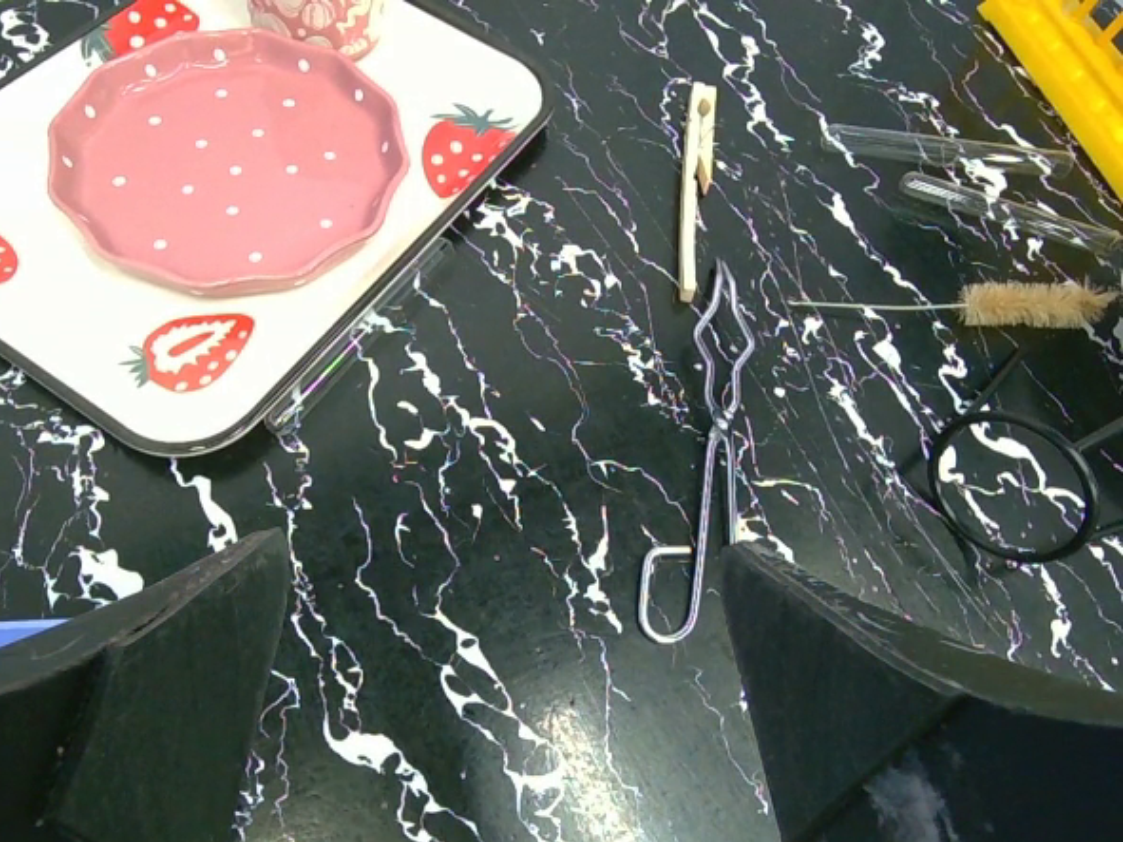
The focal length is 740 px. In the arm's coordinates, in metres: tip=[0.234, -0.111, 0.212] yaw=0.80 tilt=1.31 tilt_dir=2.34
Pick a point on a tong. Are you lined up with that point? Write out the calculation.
Tong: at (719, 445)
Spot straight below the gripper: (460, 699)
Gap right in the image ≈ 0.135 m
Gap up in the image ≈ 0.135 m
Image right, in the arm's axes = (cos(yaw), sin(yaw)) = (cos(0.80), sin(0.80)) = (0.697, 0.717)
Image up, in the arm's axes = (-sin(yaw), cos(yaw)) = (-0.717, 0.697)
Move = gap right * image right + gap up * image up = 0.135 * (0.697, 0.717) + 0.135 * (-0.717, 0.697) = (-0.003, 0.191) m
New position = tip + move = (0.234, -0.111) + (-0.003, 0.191) = (0.231, 0.080) m
Length of the move = sqrt((-0.003)^2 + 0.191^2) = 0.191 m
Lined up (within 0.02 m)? 0.191 >= 0.02, so no
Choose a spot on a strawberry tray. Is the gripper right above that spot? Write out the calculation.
Strawberry tray: at (175, 369)
Spot straight below the gripper: (460, 699)
Gap right in the image ≈ -0.153 m
Gap up in the image ≈ 0.159 m
Image right, in the arm's axes = (cos(yaw), sin(yaw)) = (cos(0.80), sin(0.80)) = (0.697, 0.717)
Image up, in the arm's axes = (-sin(yaw), cos(yaw)) = (-0.717, 0.697)
Move = gap right * image right + gap up * image up = -0.153 * (0.697, 0.717) + 0.159 * (-0.717, 0.697) = (-0.221, 0.001) m
New position = tip + move = (0.234, -0.111) + (-0.221, 0.001) = (0.013, -0.110) m
Length of the move = sqrt((-0.221)^2 + 0.001^2) = 0.221 m
Lined up (within 0.02 m)? 0.221 >= 0.02, so no
